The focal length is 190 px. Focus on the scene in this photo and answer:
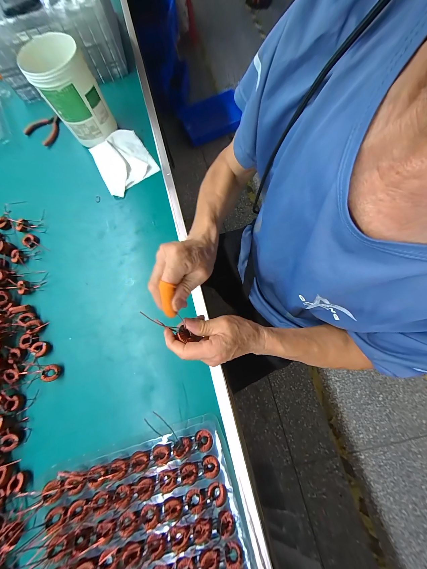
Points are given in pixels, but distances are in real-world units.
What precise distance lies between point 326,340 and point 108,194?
0.513 metres

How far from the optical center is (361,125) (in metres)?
0.142

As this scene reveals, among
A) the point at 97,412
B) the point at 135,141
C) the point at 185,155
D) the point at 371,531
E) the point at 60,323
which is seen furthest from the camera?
the point at 185,155

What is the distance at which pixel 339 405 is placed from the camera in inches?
35.79

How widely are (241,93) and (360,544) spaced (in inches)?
60.16

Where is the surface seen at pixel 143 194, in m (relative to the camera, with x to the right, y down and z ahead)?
(-0.155, -0.199, 0.421)

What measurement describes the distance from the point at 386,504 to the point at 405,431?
0.996 feet

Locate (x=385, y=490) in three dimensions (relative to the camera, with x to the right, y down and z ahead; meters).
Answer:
(0.739, 0.883, 0.818)

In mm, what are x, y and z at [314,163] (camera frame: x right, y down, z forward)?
(96, -115, 182)

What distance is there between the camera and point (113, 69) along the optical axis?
0.489 m

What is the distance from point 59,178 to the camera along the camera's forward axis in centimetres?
44.1

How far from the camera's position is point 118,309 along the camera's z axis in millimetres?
359

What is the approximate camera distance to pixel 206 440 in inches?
11.34

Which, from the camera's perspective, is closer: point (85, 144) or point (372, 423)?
point (85, 144)

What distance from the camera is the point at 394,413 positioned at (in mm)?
884

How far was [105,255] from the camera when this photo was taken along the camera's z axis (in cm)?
38.6

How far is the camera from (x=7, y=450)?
0.302 metres

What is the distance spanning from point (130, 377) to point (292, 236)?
34.2 cm

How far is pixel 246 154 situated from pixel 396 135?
7.36 inches

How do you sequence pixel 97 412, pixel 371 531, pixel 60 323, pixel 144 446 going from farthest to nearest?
pixel 371 531
pixel 60 323
pixel 97 412
pixel 144 446

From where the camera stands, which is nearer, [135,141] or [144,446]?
[144,446]

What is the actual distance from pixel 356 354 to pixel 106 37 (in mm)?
837
